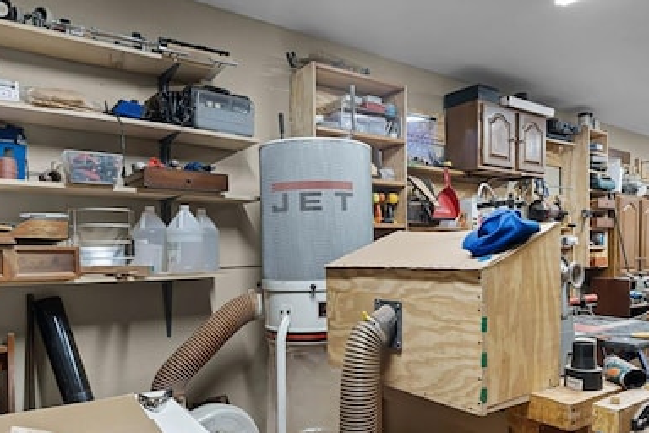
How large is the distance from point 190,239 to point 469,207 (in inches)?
83.3

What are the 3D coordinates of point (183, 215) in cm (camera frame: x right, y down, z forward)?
(-72, 1, 274)

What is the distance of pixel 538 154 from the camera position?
167 inches

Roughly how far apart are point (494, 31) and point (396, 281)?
2501 mm

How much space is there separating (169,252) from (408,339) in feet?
5.21

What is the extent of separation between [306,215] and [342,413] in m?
1.14

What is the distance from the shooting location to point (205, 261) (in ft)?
9.14

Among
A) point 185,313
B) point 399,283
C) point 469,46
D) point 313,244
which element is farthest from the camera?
point 469,46

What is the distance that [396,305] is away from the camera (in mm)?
1579

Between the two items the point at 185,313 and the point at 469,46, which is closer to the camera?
the point at 185,313

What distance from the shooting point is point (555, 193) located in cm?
486

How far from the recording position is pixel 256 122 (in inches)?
128

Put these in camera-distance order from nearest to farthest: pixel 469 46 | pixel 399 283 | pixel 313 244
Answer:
pixel 399 283 < pixel 313 244 < pixel 469 46

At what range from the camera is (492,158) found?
12.7ft

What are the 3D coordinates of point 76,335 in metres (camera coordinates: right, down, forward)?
(-1.23, 0.61, 2.66)

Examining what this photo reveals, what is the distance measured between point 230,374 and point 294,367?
2.08ft

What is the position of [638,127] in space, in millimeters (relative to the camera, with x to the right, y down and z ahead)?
(3833, -1082, 5850)

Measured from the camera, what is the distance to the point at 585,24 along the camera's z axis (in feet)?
10.7

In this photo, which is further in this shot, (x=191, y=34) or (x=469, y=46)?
(x=469, y=46)

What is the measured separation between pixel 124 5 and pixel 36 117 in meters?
0.84

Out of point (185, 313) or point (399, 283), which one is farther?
point (185, 313)

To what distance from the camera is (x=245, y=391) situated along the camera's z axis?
304 cm

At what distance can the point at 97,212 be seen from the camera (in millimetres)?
2747
